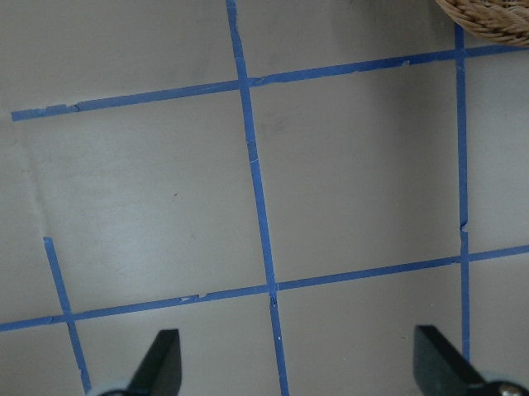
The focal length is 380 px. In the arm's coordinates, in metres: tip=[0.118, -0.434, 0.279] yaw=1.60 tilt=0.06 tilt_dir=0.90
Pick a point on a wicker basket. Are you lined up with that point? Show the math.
Wicker basket: pixel (498, 21)
Where the gripper would land: (266, 212)
Gap right in the image: about 0.216 m
Gap up in the image: about 0.186 m
Image right, in the arm's axes = (cos(yaw), sin(yaw)) = (cos(1.60), sin(1.60)) = (-0.029, 1.000)
Image up, in the arm's axes = (-sin(yaw), cos(yaw)) = (-1.000, -0.029)
Move = gap right * image right + gap up * image up = 0.216 * (-0.029, 1.000) + 0.186 * (-1.000, -0.029) = (-0.192, 0.211) m
New position = tip + move = (0.118, -0.434) + (-0.192, 0.211) = (-0.074, -0.223) m
Distance to move = sqrt((-0.192)^2 + 0.211^2) = 0.285 m
Lined up (within 0.02 m)? 0.285 >= 0.02, so no
